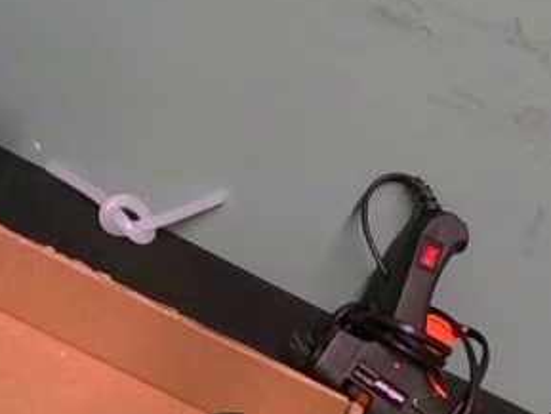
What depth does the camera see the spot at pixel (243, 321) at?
38.7cm
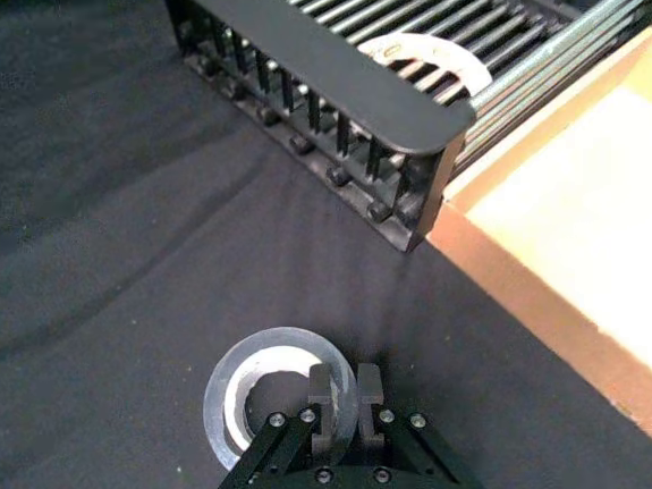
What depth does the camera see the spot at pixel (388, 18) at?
32.1cm
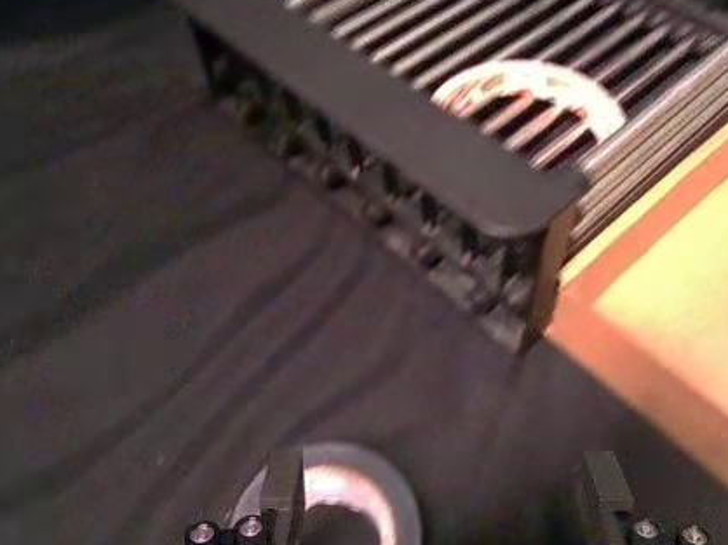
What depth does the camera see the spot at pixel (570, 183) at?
21.2cm
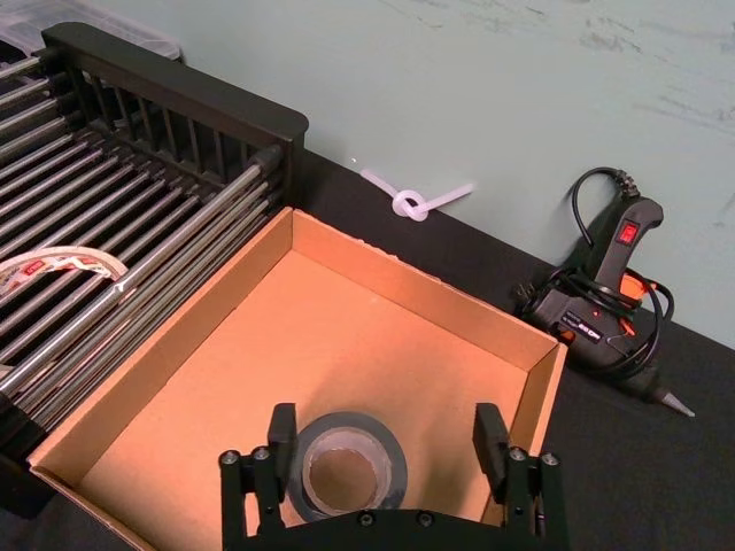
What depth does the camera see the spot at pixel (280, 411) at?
17.4cm
